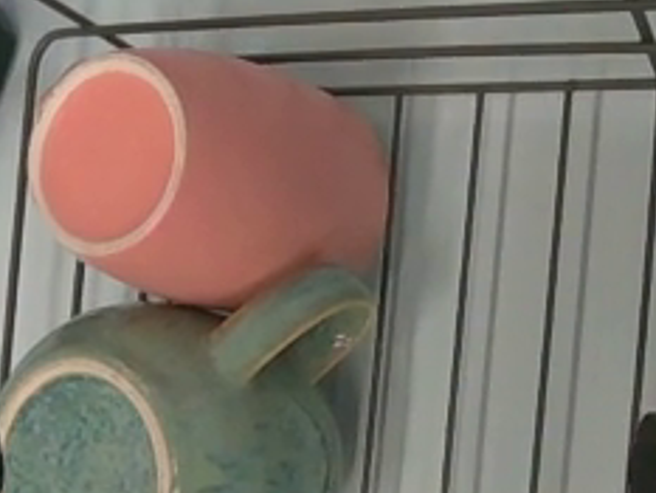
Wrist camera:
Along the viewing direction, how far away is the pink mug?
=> Around 30.0 centimeters.
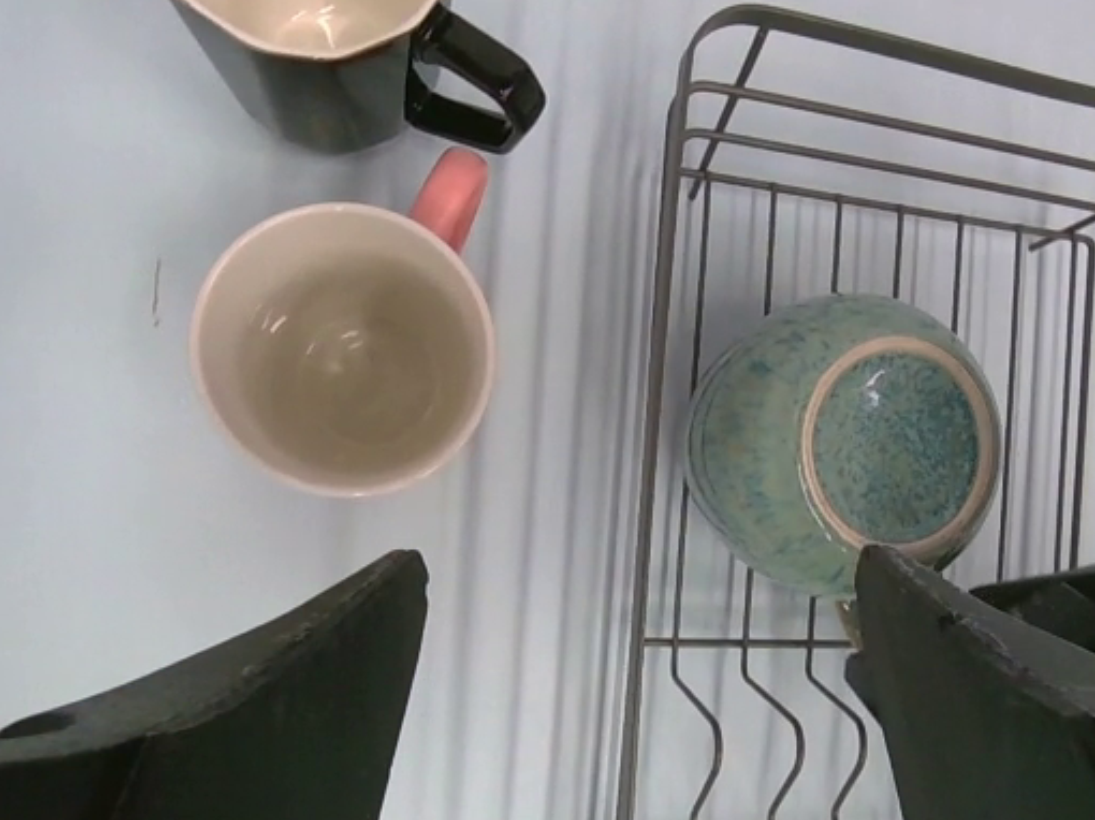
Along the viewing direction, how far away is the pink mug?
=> Around 31.9 centimeters.
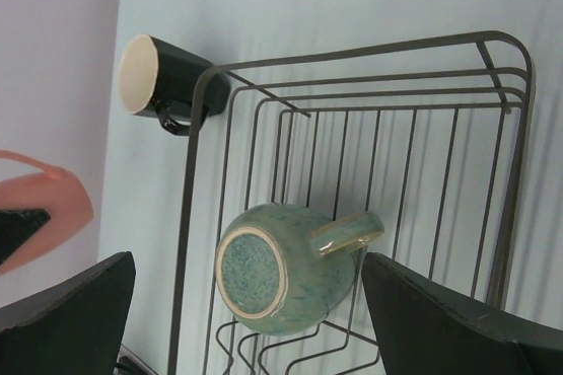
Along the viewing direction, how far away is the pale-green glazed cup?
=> Around 28.5 centimeters.
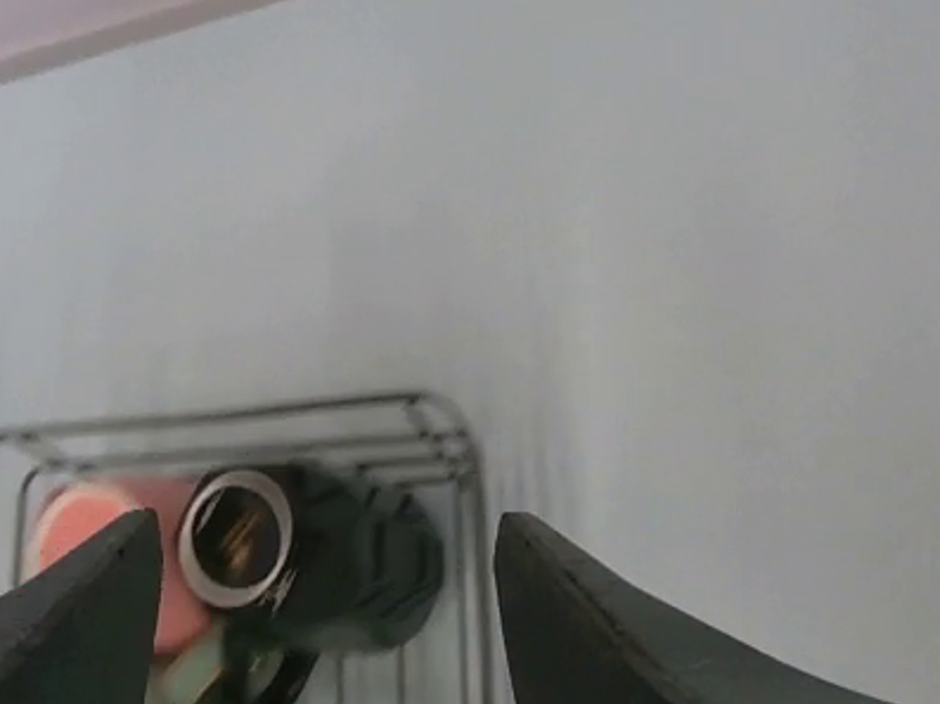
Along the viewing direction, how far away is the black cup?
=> Around 32.8 centimeters.
